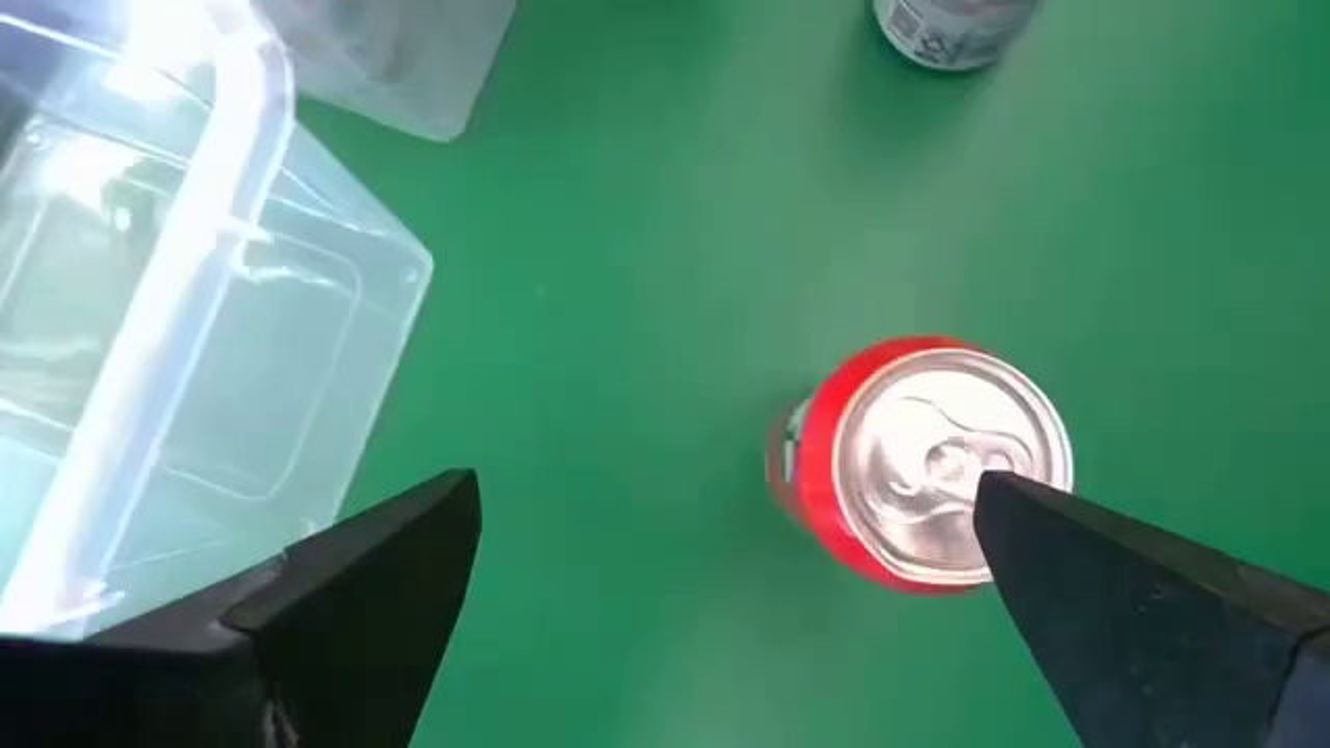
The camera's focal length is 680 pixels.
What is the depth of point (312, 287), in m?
0.29
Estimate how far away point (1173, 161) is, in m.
0.28
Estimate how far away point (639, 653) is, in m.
0.27
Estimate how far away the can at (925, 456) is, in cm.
16.5
